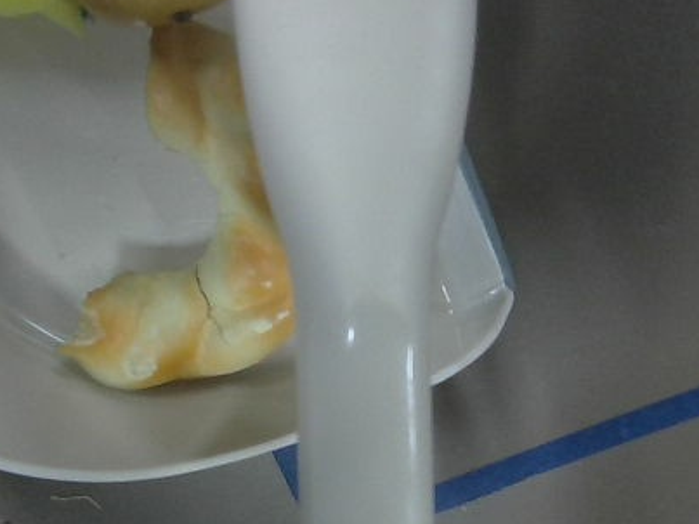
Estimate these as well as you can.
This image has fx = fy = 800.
Input: Looking at this photo, what's the depth of point [210, 417], in centimetres? Digits only.
Output: 22.4
Input: Work out which of point [207, 283] and point [352, 28] is closer to the camera.
Output: point [352, 28]
Input: Which is farther away in this picture, point [437, 445] or point [391, 151]?
Output: point [437, 445]
